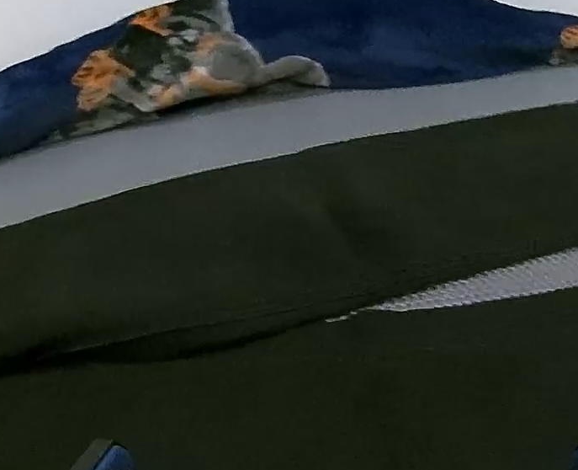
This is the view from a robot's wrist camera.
Work out how much farther point (320, 168) lies from the camera than point (59, 335) does. My estimate is 126 millimeters.
1100 millimeters: is point (226, 156) farther than that from the camera? no
Which of point (94, 233) and point (149, 334) is at the front, depth-wise? Point (149, 334) is nearer the lens.
Find the distance between point (18, 447) and the camera. 266 millimeters, roughly.
Camera-to-point (569, 157) range? 382 millimeters, roughly.
In the actual world, point (94, 233) is how far from point (18, 447)? Around 201 millimeters.
Give the 3D distance separating point (59, 335) and point (320, 168). Somewhere around 244 millimeters.
